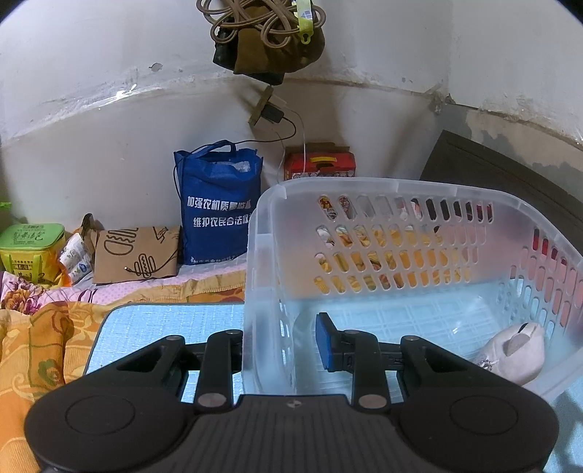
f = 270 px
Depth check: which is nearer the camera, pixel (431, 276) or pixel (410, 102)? pixel (431, 276)
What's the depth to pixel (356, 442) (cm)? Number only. 4.7
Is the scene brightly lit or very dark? Fairly bright and clear
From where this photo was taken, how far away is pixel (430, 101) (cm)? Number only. 91.9
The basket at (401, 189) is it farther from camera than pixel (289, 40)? No
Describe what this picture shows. A black gripper is in front of a large translucent plastic basket on a light blue surface, with bags, boxes and patterned cloth near a white wall behind it.
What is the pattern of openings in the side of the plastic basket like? The side has rows of rounded, slanted slots cut through it.
